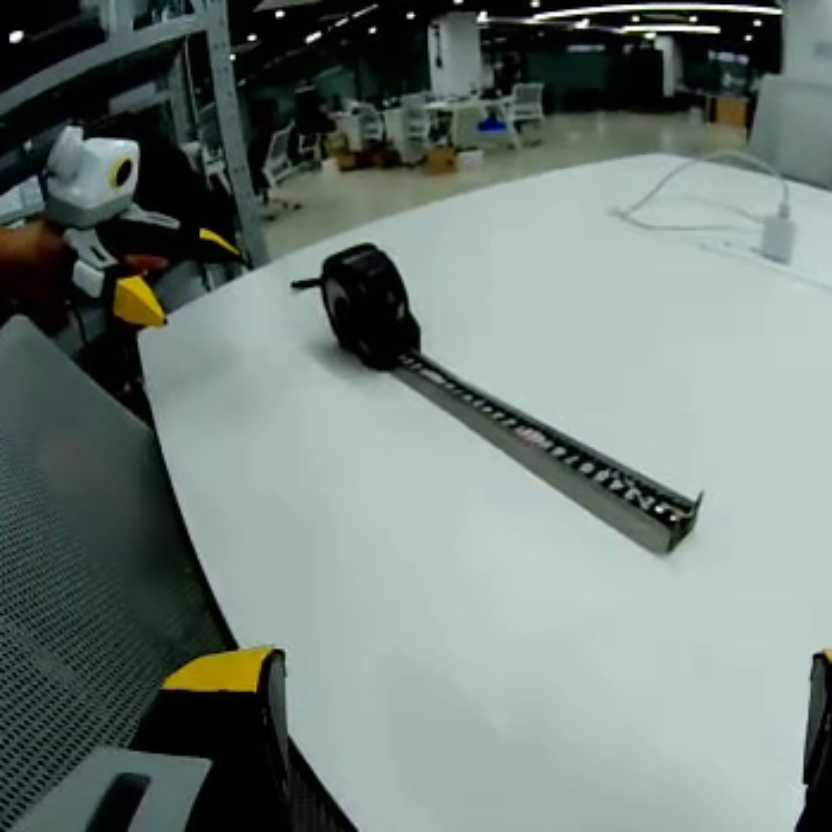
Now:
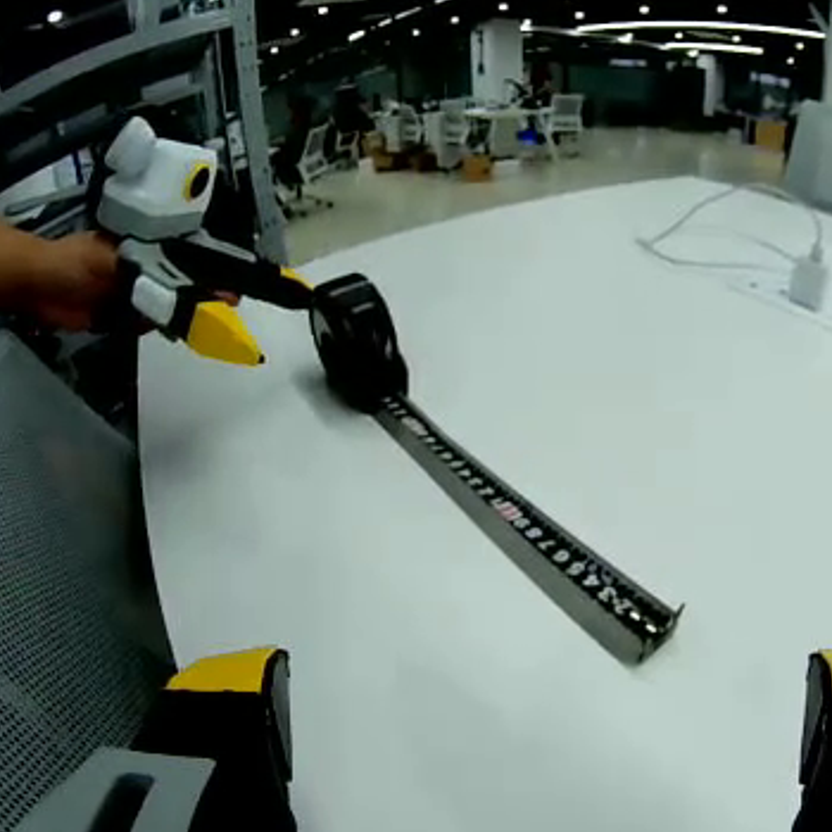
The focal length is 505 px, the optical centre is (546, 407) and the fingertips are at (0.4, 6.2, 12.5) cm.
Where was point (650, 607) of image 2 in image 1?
[673, 501]
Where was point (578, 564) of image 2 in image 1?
[603, 472]
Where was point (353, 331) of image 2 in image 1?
[368, 293]
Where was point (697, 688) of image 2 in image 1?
[716, 587]
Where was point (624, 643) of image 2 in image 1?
[651, 533]
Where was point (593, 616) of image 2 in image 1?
[620, 514]
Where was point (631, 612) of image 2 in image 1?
[655, 507]
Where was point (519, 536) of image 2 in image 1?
[544, 455]
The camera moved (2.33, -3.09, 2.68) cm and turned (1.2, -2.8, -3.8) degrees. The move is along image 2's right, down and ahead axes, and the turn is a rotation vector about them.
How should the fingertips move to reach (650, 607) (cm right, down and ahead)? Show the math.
Match in image 1: (673, 501)
Lens distortion: too large to triangulate
Depth by eye ≈ 19.9 cm
Right of the camera ≈ 4.4 cm
Down from the camera ≈ 8.5 cm
Offset = (right, down, depth) - fingertips = (4.4, 8.5, 19.9) - (0.4, 6.2, 12.5) = (4.0, 2.3, 7.4) cm
If I closed now, would that point be between the fingertips? no
